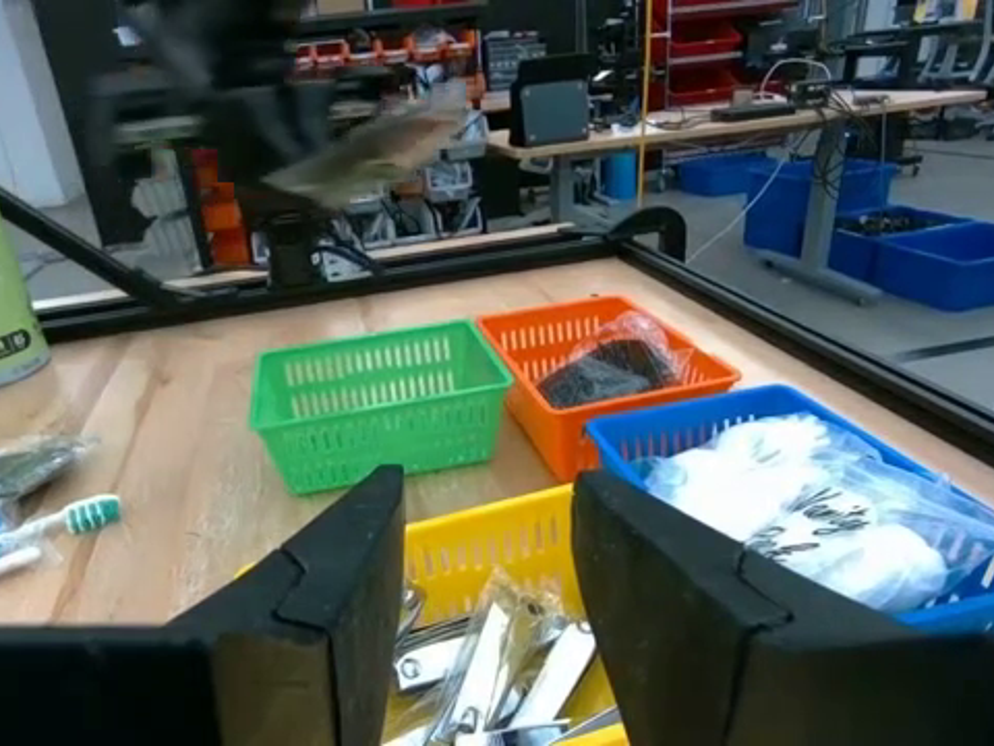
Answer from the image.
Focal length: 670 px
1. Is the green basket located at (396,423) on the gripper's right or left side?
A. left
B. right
A
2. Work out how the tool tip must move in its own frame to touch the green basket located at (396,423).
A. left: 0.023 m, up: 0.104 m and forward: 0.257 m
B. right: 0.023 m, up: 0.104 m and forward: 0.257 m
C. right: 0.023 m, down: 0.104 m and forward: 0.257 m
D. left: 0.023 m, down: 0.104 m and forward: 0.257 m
D
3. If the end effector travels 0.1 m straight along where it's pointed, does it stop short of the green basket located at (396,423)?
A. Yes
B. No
A
